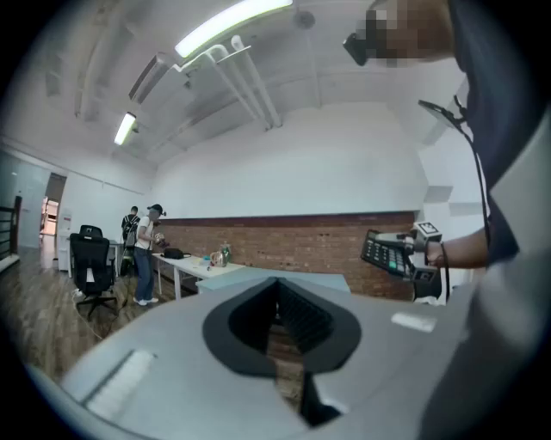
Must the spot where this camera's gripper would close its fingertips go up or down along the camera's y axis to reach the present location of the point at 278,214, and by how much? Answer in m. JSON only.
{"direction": "up", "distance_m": 0.075}

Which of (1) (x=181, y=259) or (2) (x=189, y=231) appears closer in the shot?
(1) (x=181, y=259)

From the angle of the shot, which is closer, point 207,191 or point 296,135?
point 296,135

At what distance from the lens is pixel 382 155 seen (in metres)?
1.193

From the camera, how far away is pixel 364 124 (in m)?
1.309

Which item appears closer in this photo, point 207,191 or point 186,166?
point 207,191

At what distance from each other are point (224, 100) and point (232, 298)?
2.489 metres

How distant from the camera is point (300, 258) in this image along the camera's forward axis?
1.467m

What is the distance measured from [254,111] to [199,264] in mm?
2163

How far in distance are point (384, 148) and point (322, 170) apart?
849mm

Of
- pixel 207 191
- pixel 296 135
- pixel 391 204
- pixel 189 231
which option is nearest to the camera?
pixel 391 204

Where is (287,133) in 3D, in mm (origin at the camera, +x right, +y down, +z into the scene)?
(174, -1160, 1650)

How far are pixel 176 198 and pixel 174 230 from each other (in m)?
0.696

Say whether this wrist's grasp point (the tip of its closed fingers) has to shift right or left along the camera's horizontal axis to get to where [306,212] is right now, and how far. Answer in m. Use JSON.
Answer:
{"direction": "right", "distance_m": 0.333}

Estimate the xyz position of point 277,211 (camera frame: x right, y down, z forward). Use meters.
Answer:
(0.025, -0.051, 1.511)

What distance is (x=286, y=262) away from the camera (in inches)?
59.48

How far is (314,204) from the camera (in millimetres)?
1381

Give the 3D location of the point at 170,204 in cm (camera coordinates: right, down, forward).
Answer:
(-224.7, -25.9, 234.3)

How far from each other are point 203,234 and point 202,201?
548 mm

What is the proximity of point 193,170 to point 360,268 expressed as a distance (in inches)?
120.74

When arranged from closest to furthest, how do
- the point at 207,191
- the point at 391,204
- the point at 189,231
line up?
the point at 391,204 < the point at 207,191 < the point at 189,231

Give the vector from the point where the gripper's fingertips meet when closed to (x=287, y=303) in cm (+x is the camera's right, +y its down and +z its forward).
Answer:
(0.2, 1.6, -1.8)

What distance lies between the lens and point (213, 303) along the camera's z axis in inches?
2.52

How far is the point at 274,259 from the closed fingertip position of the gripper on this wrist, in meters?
1.534

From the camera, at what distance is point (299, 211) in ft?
4.687

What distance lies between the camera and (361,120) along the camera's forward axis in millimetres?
1329

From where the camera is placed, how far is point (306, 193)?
1.430 meters
